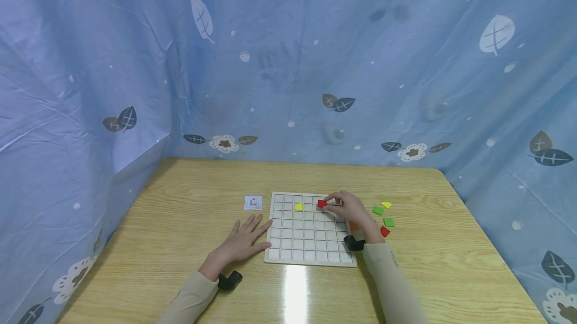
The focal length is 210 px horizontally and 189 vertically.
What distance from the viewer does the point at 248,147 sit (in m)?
0.693

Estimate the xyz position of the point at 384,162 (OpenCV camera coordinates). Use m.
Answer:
(0.345, 0.002, 0.749)

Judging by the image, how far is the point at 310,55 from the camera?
460 mm

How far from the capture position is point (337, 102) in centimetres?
55.7

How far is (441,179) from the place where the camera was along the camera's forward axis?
2.385 ft

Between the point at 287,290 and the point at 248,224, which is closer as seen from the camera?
the point at 287,290

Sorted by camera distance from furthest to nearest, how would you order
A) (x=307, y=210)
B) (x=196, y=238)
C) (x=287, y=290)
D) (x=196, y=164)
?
1. (x=196, y=164)
2. (x=307, y=210)
3. (x=196, y=238)
4. (x=287, y=290)

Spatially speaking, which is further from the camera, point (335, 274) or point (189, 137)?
point (189, 137)

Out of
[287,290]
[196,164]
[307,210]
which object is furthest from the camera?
[196,164]

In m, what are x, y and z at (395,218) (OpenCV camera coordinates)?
(0.308, 0.180, 0.603)

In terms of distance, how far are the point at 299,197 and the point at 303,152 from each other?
16.9 cm

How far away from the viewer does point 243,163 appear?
2.410 feet

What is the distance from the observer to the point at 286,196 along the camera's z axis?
641 mm

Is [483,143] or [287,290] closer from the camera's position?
[287,290]

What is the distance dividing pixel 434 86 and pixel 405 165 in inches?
12.93

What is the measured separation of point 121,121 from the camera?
484mm

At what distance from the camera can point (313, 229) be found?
56.5cm

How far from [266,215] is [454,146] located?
64.0 cm

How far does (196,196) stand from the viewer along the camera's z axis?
62.9 centimetres

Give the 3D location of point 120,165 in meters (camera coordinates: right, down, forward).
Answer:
(-0.388, 0.007, 0.488)

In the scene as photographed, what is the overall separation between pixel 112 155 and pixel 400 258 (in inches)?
29.21

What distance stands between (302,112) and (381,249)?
41.1cm

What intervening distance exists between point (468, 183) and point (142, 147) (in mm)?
941
